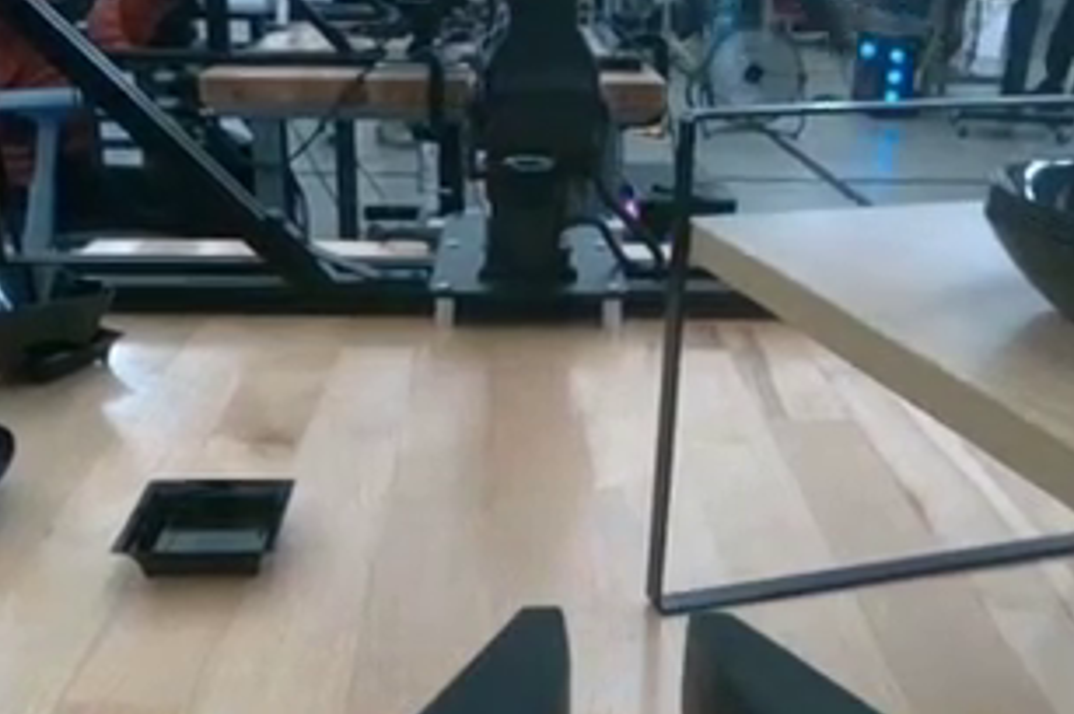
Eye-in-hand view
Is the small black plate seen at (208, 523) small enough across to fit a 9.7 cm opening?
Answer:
yes
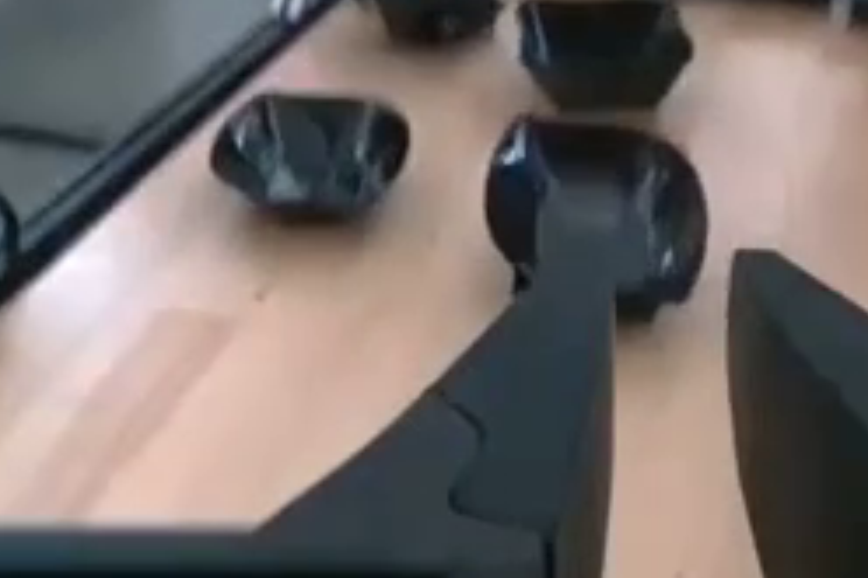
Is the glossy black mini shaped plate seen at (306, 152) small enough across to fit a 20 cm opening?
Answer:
yes
